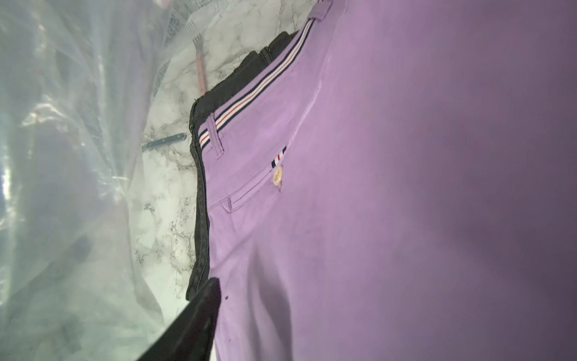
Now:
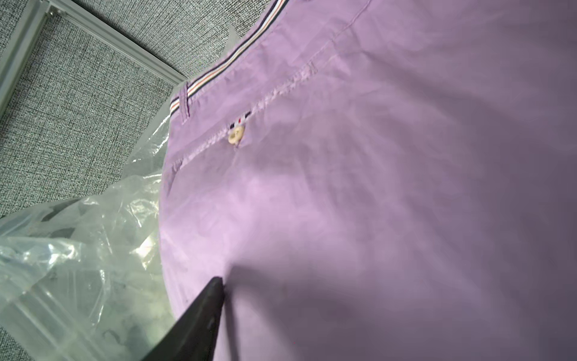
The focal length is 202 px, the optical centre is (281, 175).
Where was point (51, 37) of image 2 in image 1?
out of view
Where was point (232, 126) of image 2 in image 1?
moved
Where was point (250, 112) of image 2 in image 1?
moved
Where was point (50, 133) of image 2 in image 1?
out of view
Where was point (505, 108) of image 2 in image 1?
out of view
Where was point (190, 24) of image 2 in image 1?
out of view
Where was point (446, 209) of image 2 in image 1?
out of view
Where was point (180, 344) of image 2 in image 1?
on the gripper
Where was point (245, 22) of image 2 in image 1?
out of view
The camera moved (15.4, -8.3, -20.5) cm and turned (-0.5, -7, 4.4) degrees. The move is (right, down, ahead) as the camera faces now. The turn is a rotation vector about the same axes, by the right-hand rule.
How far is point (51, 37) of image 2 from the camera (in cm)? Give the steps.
In image 1: out of view, so can't triangulate
Depth by eye ~ 56.2 cm
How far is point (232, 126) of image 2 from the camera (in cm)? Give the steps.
In image 1: it moved, so can't triangulate
Depth by eye ~ 14.6 cm
